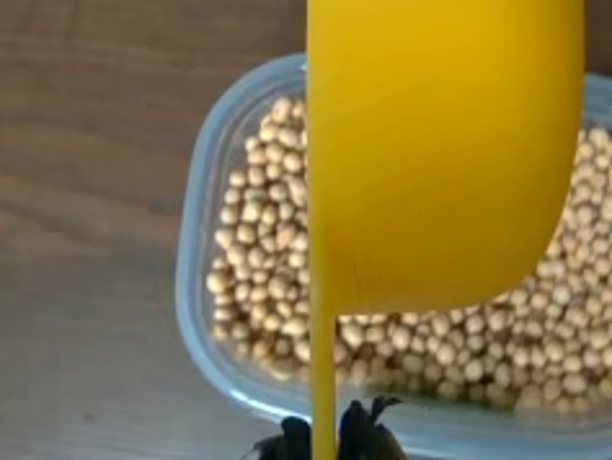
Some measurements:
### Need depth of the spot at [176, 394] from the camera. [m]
0.338 m from the camera.

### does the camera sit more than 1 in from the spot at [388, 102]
Yes

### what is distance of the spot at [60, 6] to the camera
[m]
The camera is 0.354 m from the spot at [60, 6].

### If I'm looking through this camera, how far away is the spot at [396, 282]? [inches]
The camera is 3.6 in from the spot at [396, 282].

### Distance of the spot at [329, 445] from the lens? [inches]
Close to 3.2 in.

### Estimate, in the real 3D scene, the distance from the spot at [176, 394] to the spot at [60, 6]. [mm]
Straight line: 170 mm.

